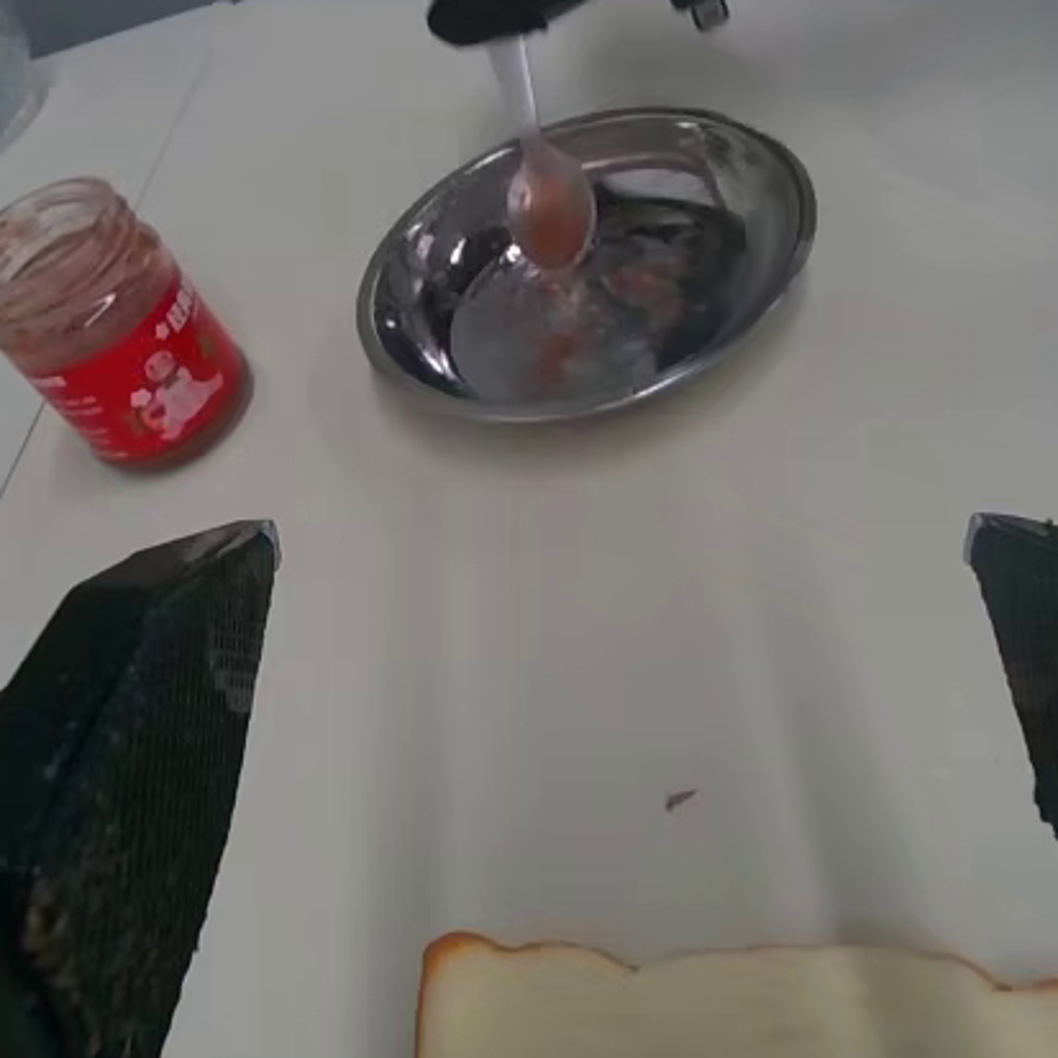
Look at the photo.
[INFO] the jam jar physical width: 5.4 cm.
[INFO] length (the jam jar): 9.0 cm.
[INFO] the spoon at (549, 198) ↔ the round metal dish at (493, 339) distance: 4.8 cm.
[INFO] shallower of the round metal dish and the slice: The slice.
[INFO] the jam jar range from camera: 28.4 cm.
